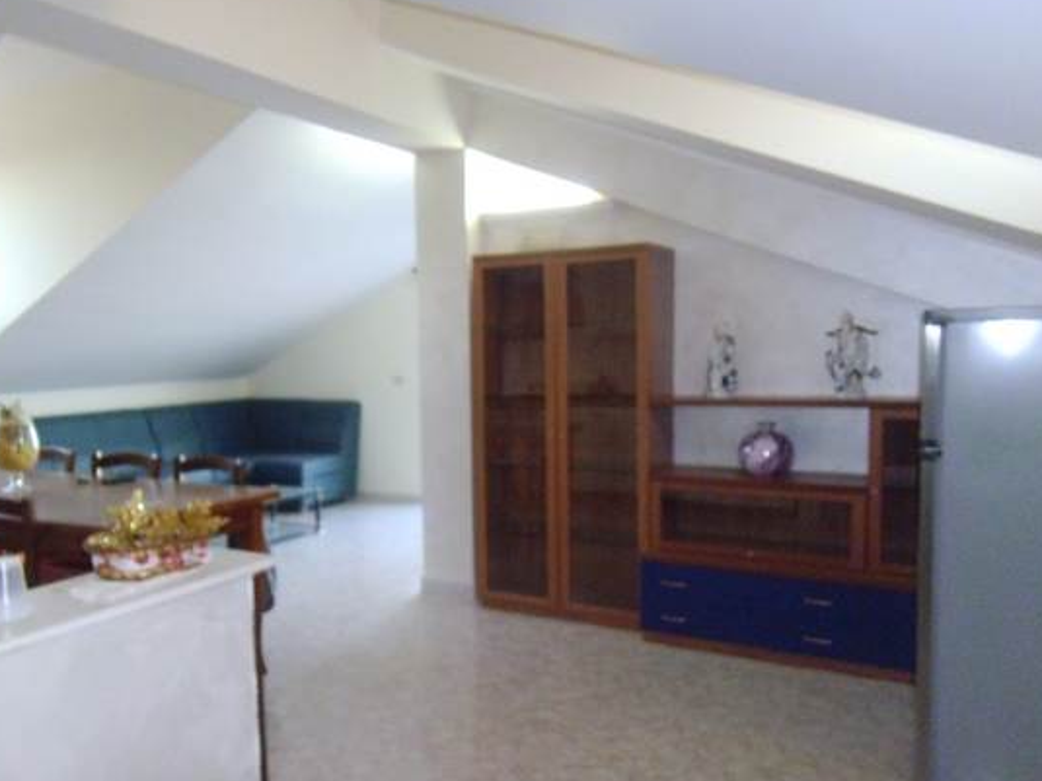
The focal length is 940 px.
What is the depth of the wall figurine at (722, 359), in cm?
431.6
